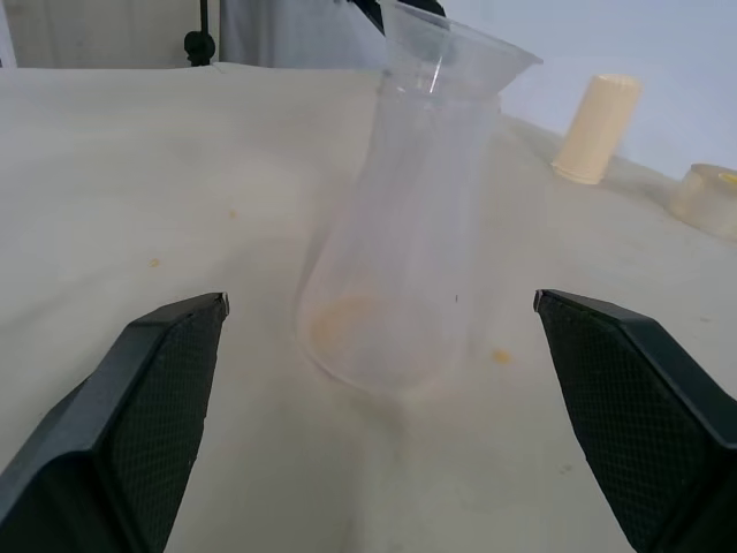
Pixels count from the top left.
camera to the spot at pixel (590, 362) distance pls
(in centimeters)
8.1 centimeters.
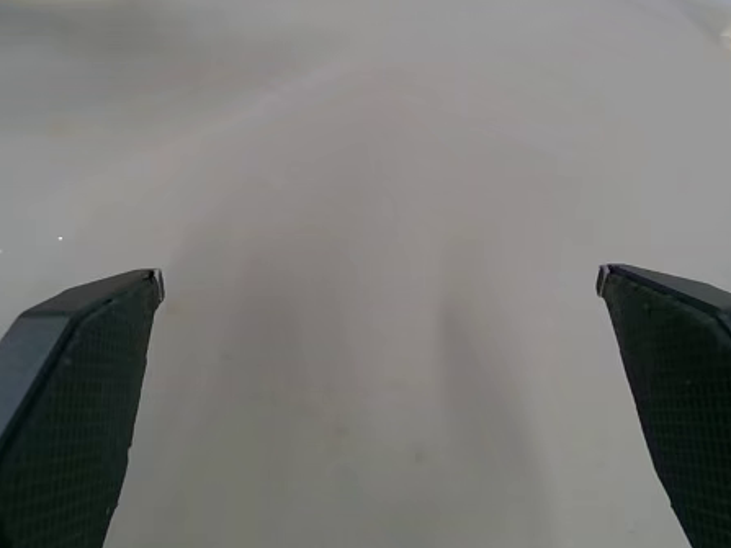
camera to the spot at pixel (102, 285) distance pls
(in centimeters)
8.9 centimeters.
